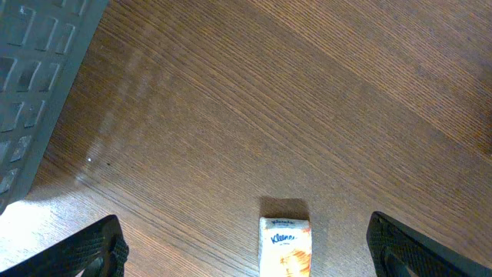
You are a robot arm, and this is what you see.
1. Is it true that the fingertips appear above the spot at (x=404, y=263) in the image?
Yes.
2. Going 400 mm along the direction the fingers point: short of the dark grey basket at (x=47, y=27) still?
No.
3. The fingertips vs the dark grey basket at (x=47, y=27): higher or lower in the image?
Lower.
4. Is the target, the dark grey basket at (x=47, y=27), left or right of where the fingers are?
left
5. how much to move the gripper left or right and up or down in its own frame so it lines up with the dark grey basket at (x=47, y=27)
156 mm left, 65 mm up.
